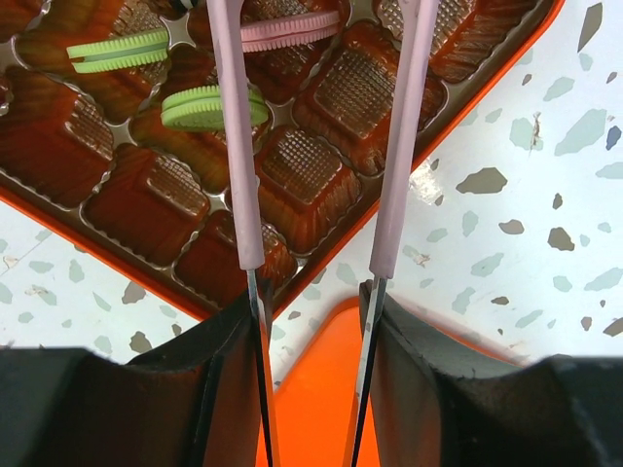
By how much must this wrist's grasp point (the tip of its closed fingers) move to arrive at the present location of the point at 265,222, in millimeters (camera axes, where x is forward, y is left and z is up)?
(14, 22, 25)

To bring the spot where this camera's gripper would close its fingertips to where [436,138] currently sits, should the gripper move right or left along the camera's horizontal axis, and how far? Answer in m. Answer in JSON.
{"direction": "right", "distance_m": 0.042}

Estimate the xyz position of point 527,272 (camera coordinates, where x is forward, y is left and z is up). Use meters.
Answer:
(0.219, -0.120, -0.019)

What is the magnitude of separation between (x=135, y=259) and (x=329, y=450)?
213 millimetres

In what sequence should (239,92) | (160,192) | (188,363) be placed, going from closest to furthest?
(188,363)
(239,92)
(160,192)

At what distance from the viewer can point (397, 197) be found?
3.89 inches

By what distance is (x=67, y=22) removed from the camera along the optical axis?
140 millimetres

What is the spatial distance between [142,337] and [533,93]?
0.858 feet

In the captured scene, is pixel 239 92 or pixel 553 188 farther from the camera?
pixel 553 188

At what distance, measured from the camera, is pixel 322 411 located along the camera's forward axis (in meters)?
0.267

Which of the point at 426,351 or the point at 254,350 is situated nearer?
the point at 426,351

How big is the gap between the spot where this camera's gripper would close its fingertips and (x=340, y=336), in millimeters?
95

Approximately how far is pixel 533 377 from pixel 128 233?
0.165 metres

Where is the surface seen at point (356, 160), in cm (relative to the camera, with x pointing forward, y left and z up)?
(15.5, -1.5, 3.2)

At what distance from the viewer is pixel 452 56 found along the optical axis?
0.151 m

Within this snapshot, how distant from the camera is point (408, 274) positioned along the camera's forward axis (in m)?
0.222

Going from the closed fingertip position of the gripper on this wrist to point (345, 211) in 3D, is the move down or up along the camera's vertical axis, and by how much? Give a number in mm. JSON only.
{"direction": "up", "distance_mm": 29}

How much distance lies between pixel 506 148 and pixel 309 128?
0.108 metres

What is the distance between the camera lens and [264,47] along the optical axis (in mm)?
129

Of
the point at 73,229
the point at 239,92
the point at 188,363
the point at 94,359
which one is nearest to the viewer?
the point at 94,359

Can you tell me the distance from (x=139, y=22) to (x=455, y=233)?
18.3 cm

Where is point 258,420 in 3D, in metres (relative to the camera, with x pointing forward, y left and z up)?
(0.122, 0.019, -0.058)

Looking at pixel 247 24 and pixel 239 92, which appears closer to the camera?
pixel 239 92

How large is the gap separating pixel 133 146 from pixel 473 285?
0.622ft

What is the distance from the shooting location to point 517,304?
229 mm

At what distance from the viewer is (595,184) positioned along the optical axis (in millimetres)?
195

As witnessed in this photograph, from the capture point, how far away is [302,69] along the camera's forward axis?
163 millimetres
